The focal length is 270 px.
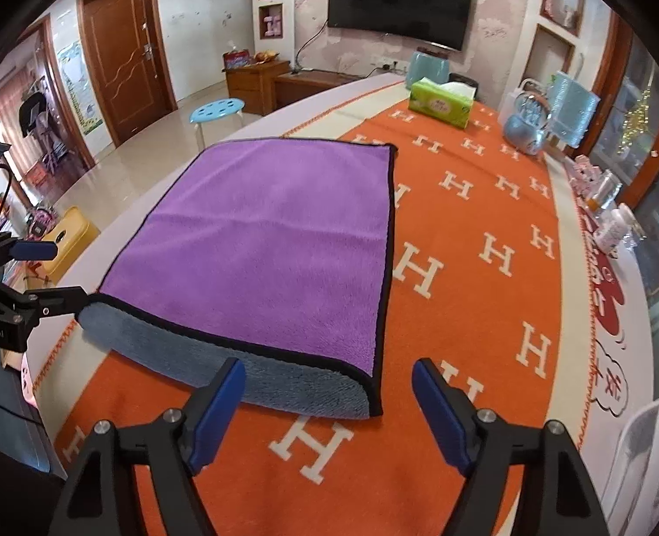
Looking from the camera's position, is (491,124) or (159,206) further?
(491,124)

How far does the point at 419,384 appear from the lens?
0.329ft

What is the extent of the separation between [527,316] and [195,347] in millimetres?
310

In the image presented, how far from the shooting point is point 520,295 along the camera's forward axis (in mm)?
232

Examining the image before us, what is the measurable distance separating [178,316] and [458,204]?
1.104ft

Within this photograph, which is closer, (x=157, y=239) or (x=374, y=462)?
(x=374, y=462)

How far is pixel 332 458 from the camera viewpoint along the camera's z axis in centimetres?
14.8

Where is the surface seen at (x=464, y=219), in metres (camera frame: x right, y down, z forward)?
(0.163, -0.061, 0.290)

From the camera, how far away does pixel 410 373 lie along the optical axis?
186 millimetres

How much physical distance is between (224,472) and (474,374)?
209 mm

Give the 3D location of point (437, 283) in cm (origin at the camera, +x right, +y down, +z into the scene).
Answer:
(10.1, 1.4, 23.5)

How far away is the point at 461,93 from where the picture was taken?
437mm

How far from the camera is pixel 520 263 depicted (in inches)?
10.13

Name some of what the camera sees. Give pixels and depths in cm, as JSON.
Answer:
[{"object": "green tissue box", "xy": [441, 103], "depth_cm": 44.4}, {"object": "blue kettle", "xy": [524, 129], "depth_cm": 41.6}]

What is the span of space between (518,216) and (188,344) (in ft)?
1.384

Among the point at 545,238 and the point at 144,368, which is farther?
the point at 545,238

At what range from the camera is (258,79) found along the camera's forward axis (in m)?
1.807

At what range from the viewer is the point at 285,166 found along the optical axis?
321 millimetres
